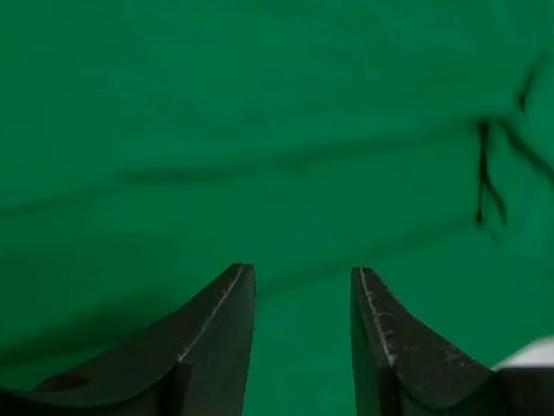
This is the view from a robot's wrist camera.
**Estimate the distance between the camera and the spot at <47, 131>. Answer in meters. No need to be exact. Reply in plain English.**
From where the picture was taken, the spot at <47, 131> is about 0.18 m away.

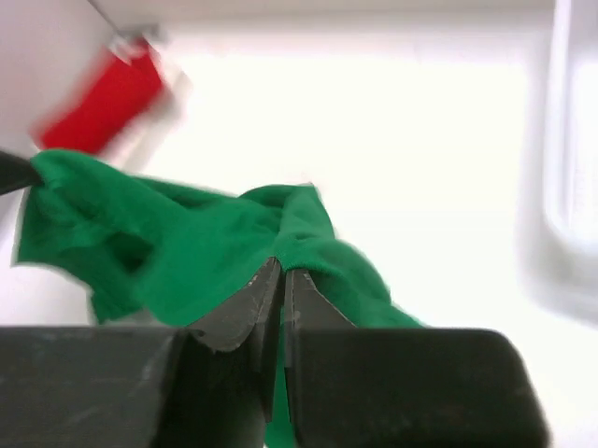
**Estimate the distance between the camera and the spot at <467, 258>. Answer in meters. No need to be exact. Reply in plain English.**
From where the picture was taken, the spot at <467, 258> is about 0.39 m away.

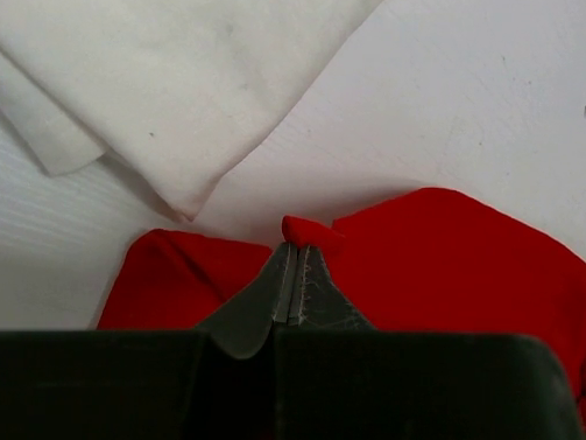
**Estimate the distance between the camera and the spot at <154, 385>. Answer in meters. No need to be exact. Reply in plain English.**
From where the picture was taken, the spot at <154, 385> is about 0.03 m away.

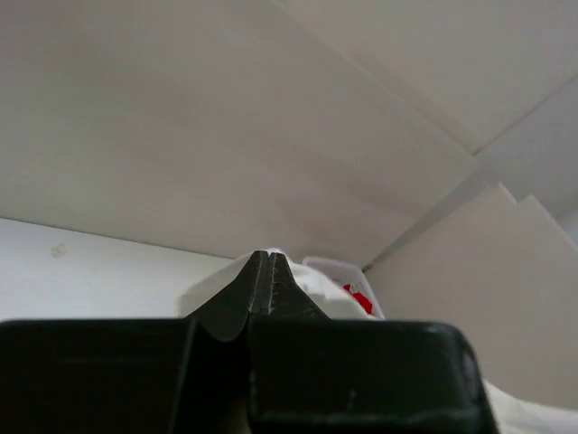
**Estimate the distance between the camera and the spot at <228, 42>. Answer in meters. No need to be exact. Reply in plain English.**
From where the picture was taken, the spot at <228, 42> is about 0.51 m away.

